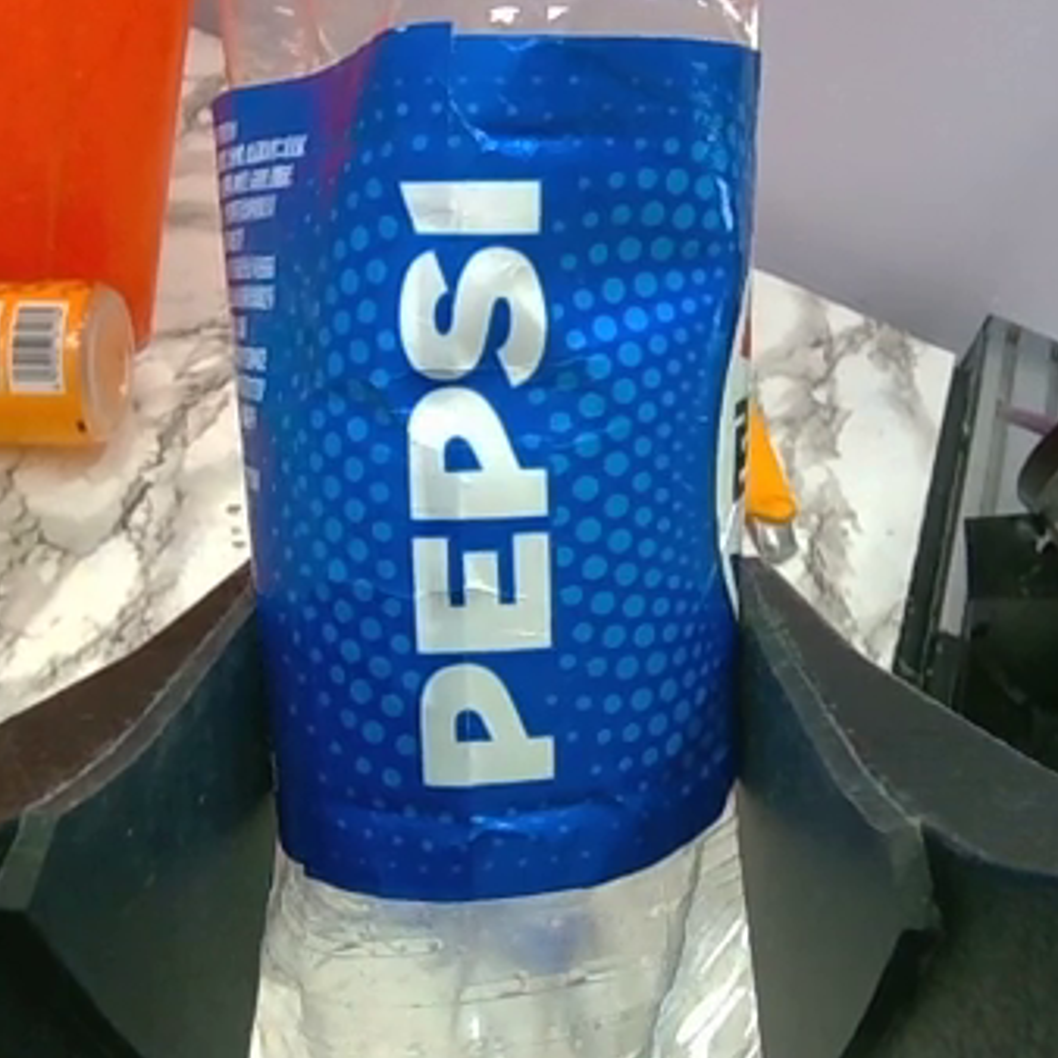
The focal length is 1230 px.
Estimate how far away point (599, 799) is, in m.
0.11
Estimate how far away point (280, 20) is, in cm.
11.0
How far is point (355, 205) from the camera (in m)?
0.11
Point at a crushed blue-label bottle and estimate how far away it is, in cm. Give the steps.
Location: (489, 230)
Edge pixels: (460, 901), (489, 34)
Apparent size = √((489 − 460)² + (901 − 34)²) = 867 px
Physical size ≈ 7.6 cm
Distance from the camera = focal length × physical size ÷ apparent size = 1230 × 7.6 ÷ 867 = 10.8 cm
